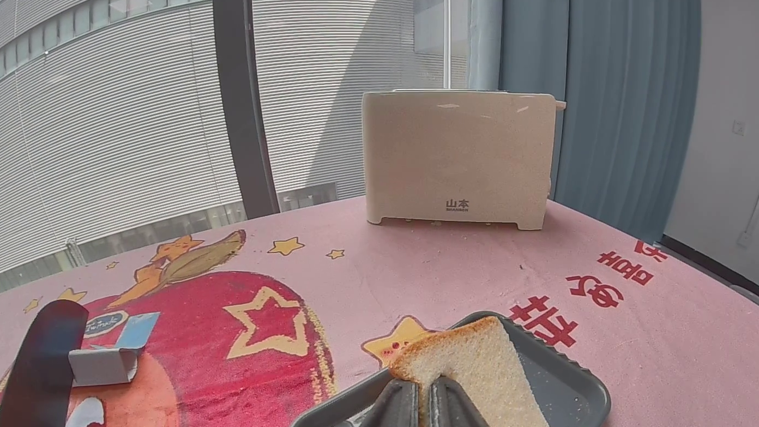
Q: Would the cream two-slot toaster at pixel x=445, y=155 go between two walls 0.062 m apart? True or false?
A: False.
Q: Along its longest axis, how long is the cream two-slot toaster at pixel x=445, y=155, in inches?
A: 8.6 in.
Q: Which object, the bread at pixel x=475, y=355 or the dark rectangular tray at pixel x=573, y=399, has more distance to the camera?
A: The dark rectangular tray.
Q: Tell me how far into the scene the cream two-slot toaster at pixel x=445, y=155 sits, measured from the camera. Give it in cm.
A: 31.0 cm.
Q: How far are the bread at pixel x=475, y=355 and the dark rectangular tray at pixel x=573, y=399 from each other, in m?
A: 0.108 m.
